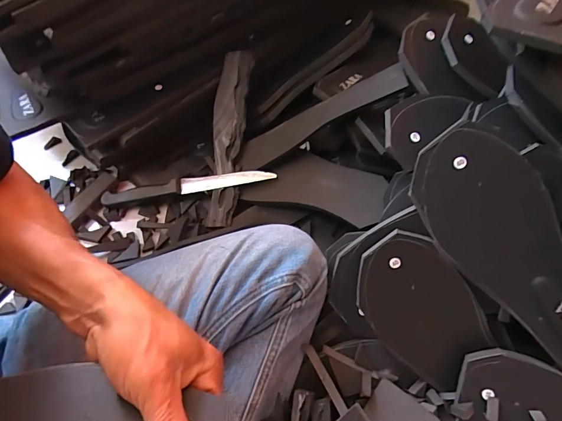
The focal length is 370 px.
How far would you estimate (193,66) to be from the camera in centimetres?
55.3

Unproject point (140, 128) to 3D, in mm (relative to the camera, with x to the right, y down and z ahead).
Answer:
(-198, -116, 521)

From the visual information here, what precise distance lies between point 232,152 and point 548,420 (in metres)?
0.464

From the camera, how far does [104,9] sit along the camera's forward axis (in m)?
0.415

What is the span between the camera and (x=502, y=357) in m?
0.353

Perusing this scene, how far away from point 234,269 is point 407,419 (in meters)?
0.225

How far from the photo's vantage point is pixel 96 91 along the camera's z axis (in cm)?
48.7

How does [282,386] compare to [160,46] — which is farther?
[160,46]

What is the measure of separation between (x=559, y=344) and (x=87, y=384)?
0.393 metres

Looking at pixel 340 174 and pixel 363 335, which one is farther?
pixel 340 174

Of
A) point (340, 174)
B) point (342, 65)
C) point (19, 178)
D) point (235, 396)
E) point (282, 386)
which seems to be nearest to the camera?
point (19, 178)

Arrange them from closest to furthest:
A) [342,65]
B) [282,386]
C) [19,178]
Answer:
[19,178], [282,386], [342,65]

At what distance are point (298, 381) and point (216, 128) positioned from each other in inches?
13.84

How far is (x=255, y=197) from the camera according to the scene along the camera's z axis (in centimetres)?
51.3

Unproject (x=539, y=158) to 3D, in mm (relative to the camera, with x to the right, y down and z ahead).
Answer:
(231, -47, 329)

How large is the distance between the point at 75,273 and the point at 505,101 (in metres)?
0.397

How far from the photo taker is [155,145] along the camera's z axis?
553 mm

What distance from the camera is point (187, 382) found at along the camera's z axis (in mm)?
230

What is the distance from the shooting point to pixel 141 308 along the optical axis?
235 mm

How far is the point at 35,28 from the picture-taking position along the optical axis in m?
0.399

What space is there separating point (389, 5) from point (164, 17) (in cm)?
42.5

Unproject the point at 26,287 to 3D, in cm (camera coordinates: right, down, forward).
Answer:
(-18.2, 5.5, 26.3)

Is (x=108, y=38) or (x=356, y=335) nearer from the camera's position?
(x=356, y=335)
